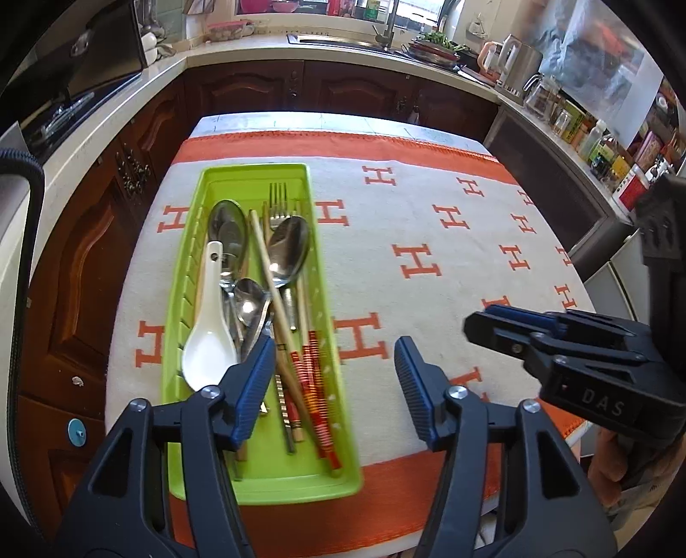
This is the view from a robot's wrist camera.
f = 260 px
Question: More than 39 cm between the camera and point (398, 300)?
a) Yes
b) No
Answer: b

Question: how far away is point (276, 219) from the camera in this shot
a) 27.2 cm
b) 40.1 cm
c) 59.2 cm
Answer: a

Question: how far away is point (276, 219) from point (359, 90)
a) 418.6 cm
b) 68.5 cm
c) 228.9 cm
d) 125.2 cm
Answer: b

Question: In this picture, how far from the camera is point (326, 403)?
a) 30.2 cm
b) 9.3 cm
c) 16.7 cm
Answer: c

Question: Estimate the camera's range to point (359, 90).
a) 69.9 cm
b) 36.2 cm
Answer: a

